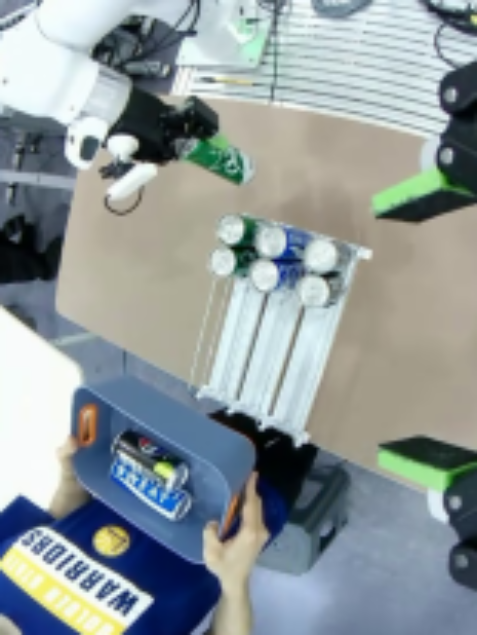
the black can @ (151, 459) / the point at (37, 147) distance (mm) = 2583
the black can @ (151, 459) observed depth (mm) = 568
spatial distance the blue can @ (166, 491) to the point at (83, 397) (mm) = 191
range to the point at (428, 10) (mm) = 652
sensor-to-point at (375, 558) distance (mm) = 1628
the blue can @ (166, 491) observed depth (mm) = 557
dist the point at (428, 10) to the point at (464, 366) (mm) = 754
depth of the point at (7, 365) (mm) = 1243
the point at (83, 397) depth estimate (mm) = 599
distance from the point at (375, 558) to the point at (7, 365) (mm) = 1759
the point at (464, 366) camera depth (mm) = 621
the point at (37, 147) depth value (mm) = 2394
